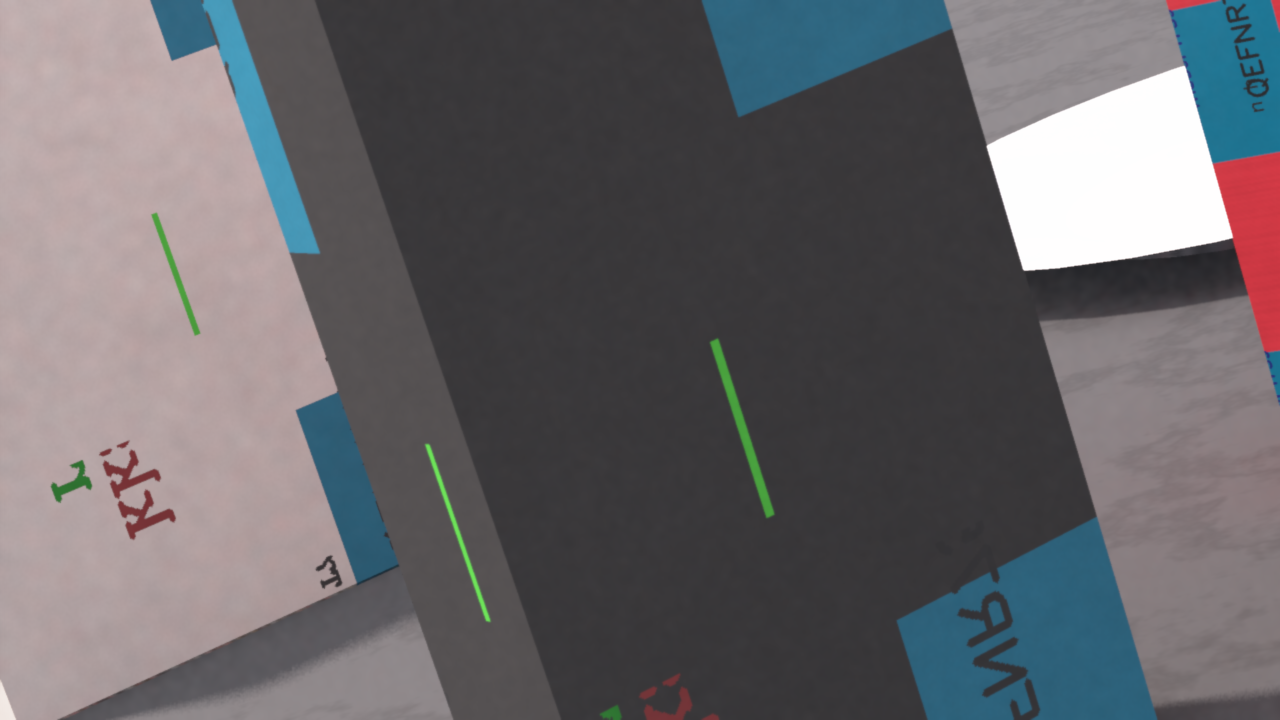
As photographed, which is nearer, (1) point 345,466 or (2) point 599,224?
(2) point 599,224

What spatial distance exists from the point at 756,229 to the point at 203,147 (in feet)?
0.97

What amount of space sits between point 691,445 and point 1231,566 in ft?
0.52

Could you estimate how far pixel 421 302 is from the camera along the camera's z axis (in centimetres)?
42.1

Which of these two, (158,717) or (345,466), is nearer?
(158,717)

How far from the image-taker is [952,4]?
135.5 centimetres

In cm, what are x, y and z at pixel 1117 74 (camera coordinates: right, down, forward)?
(16.6, -9.9, 106.9)

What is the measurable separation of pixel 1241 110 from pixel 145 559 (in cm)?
28.9

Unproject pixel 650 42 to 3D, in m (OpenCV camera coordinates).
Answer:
(0.001, -0.045, 0.436)

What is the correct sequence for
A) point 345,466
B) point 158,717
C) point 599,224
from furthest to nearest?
point 345,466 → point 158,717 → point 599,224

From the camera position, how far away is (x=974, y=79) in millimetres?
1151

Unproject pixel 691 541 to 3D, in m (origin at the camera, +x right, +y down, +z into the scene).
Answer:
(0.007, 0.026, 0.443)

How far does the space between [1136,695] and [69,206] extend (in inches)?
12.32

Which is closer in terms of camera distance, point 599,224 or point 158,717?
point 599,224

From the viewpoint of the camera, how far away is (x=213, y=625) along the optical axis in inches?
28.43

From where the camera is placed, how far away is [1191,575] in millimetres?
564

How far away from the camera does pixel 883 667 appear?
46.0 cm

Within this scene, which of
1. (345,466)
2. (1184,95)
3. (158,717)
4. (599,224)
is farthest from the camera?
(1184,95)

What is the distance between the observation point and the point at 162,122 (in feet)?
2.33

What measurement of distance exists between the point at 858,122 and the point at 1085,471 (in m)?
0.21

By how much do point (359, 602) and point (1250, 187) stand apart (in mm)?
259

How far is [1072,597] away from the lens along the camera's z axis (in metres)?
0.48

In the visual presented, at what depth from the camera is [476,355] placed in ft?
1.40
